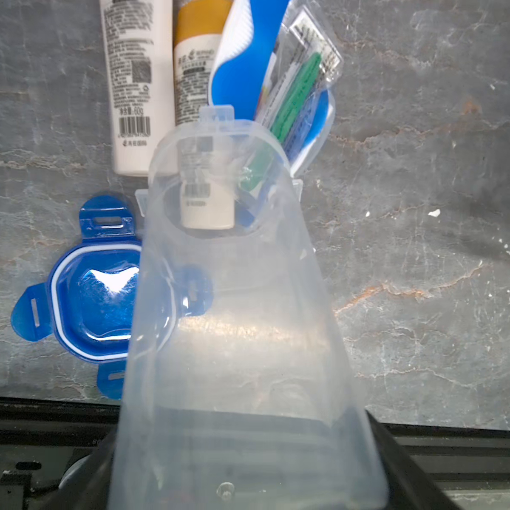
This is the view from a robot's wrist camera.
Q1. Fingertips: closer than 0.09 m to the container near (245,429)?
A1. yes

